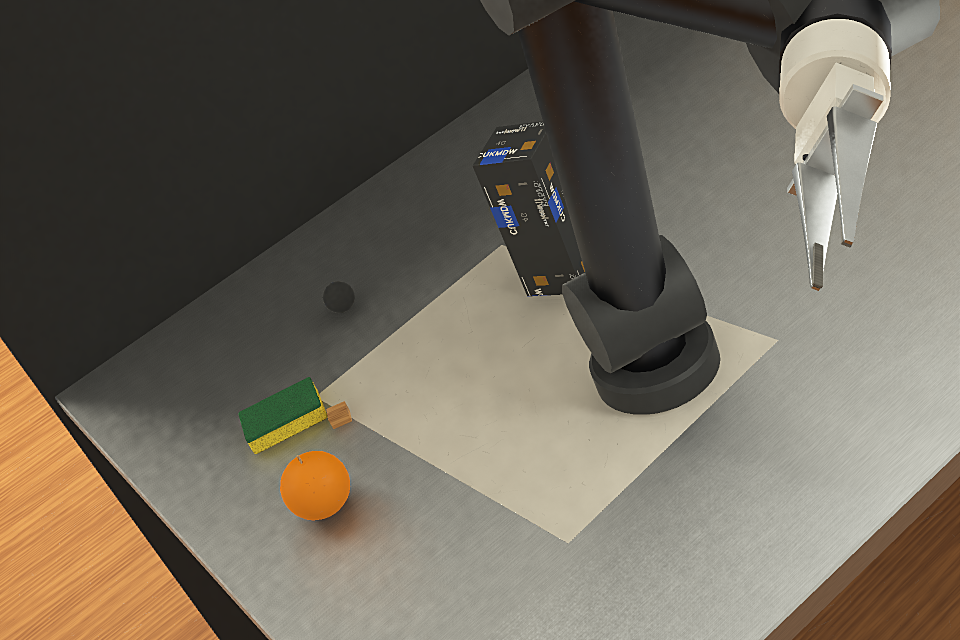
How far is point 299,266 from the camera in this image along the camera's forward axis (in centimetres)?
175.6

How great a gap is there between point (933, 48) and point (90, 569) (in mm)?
1769

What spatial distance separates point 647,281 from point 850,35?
0.385m

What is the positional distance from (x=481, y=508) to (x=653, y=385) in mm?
203

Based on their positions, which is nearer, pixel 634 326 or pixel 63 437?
pixel 634 326

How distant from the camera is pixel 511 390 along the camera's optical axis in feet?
4.530

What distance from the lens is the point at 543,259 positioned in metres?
1.459

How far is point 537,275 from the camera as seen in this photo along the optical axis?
147.9 centimetres

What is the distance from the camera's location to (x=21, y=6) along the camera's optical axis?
154.2 cm

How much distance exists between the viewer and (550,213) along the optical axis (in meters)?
1.411

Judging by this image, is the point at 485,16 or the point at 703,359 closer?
the point at 703,359

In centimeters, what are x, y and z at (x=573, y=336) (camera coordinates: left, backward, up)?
(-10.1, -141.7, -1.8)

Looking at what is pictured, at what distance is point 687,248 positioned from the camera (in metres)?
1.470

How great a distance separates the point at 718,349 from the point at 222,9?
810 mm

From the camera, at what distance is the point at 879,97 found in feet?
2.596

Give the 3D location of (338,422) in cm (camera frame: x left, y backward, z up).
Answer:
(15.5, -143.6, -11.3)

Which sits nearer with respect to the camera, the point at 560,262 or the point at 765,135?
the point at 560,262
